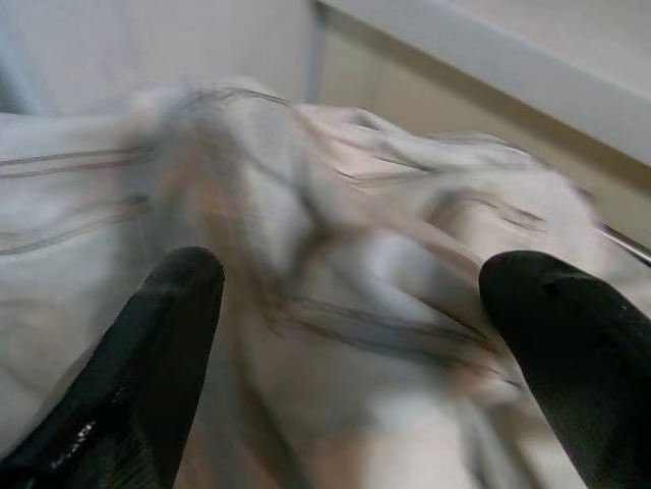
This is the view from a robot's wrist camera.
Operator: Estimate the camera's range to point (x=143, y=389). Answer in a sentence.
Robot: Point (x=143, y=389) has a depth from the camera of 6.0cm.
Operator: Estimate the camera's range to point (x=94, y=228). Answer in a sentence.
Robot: Point (x=94, y=228) has a depth from the camera of 16.2cm.
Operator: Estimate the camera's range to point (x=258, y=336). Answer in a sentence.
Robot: Point (x=258, y=336) has a depth from the camera of 10.5cm.
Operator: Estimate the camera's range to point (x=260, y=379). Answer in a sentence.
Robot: Point (x=260, y=379) has a depth from the camera of 9.9cm.
